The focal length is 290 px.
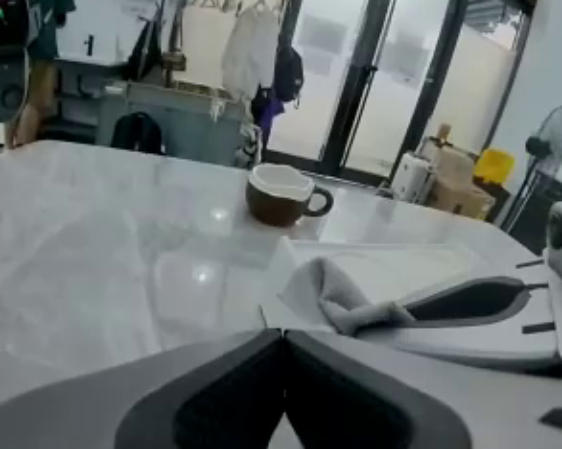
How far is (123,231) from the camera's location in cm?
32.3

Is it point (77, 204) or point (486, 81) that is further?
point (486, 81)

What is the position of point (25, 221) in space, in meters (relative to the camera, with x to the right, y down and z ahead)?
(-0.301, 0.004, 0.280)

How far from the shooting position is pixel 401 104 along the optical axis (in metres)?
2.588

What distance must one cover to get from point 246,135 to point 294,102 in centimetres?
55.6

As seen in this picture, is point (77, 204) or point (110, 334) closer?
point (110, 334)

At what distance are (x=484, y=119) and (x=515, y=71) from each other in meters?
0.638

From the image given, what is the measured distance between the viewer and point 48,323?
0.648 ft

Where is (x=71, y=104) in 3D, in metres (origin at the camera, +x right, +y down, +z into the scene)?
(-1.840, -1.008, 2.083)

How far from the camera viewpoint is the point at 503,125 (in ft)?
8.412

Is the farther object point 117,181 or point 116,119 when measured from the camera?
point 116,119

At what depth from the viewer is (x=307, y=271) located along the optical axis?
0.665ft

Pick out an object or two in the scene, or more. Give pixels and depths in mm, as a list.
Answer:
- cloth [342,296]: 181 mm

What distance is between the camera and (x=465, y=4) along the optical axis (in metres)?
2.022

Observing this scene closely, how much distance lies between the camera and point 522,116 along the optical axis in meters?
2.353

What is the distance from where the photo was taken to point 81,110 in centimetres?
211.7

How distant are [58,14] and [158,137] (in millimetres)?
1073

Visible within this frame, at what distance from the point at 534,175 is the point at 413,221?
2872mm
